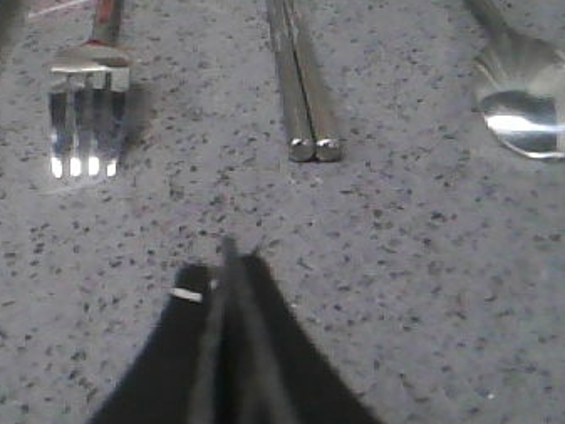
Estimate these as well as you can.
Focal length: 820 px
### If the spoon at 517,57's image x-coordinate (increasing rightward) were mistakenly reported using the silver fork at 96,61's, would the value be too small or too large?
too small

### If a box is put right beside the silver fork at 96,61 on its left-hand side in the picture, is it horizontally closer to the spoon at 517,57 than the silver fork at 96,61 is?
no

